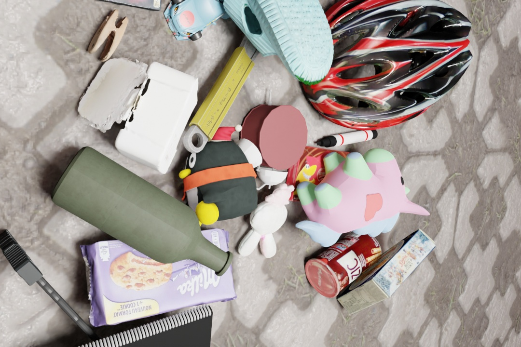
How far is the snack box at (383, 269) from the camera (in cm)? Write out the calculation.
Edge pixels: (426, 233), (347, 313)
Real size across the line of sight: about 20.0 cm
Size in the image = sqrt((426 - 347)^2 + (313 - 233)^2) = 112 px
Focal length: about 440 px
Depth = focal length * real size / size in the image = 440 * 20.0 / 112 = 78.6 cm
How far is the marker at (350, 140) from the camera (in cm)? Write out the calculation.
Edge pixels: (315, 143), (377, 133)
Real size across the line of sight: about 10.7 cm
Size in the image = sqrt((377 - 315)^2 + (143 - 133)^2) = 63 px
Depth = focal length * real size / size in the image = 440 * 10.7 / 63 = 74.7 cm
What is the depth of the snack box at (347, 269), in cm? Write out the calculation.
Edge pixels: (310, 285), (378, 241)
Real size across the line of sight: about 13.9 cm
Size in the image = sqrt((378 - 310)^2 + (285 - 241)^2) = 81 px
Depth = focal length * real size / size in the image = 440 * 13.9 / 81 = 75.5 cm
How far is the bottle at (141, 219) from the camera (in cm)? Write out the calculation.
Edge pixels: (64, 171), (229, 267)
Real size across the line of sight: about 21.3 cm
Size in the image = sqrt((229 - 64)^2 + (267 - 171)^2) = 191 px
Depth = focal length * real size / size in the image = 440 * 21.3 / 191 = 49.1 cm
